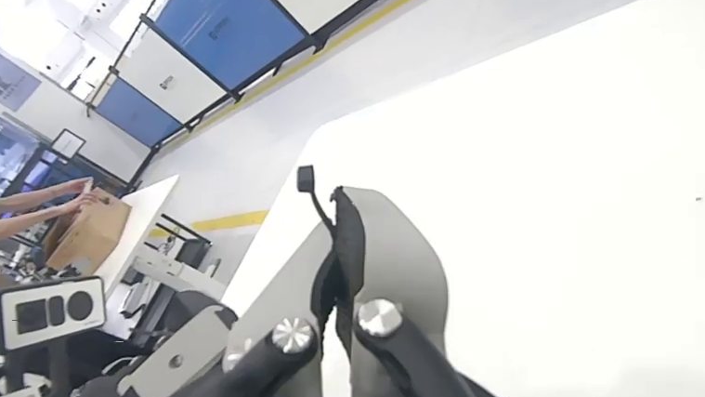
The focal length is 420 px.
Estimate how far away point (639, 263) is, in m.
0.26
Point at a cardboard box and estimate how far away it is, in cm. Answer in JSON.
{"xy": [84, 238], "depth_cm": 157.5}
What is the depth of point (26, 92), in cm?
444.6
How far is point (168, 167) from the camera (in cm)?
434.3
